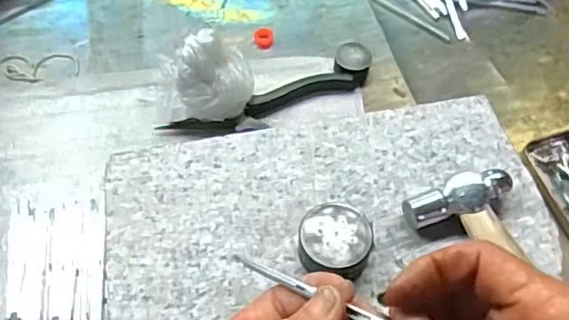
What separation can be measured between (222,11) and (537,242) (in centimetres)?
34.3

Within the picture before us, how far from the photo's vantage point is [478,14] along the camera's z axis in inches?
21.08

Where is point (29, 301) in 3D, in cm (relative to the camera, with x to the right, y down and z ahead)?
(-16.5, 9.1, 37.7)

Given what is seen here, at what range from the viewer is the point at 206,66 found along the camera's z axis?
0.42 metres

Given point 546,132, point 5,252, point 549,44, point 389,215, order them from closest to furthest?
point 389,215
point 5,252
point 546,132
point 549,44

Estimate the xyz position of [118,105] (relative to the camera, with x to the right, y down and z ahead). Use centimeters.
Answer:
(-13.4, -4.4, 47.0)

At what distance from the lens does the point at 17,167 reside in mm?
440

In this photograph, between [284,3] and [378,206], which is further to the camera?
[284,3]

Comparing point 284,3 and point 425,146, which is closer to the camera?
point 425,146

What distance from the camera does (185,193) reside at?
33.8 cm

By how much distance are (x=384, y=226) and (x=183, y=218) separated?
113mm

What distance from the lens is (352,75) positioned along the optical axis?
47.9 centimetres

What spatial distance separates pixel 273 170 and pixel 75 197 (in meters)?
0.16

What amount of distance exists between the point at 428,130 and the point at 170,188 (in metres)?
0.16

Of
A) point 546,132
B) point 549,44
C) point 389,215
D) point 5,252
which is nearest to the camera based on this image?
point 389,215

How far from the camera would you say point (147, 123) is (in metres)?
0.46

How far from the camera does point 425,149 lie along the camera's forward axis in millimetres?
357

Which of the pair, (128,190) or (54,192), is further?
(54,192)

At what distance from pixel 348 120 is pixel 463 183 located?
0.274 ft

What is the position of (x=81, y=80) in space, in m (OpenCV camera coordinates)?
(-0.169, -0.066, 0.486)

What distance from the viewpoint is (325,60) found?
1.658 ft

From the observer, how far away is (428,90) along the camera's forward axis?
48.1cm

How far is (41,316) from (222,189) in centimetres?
14.6
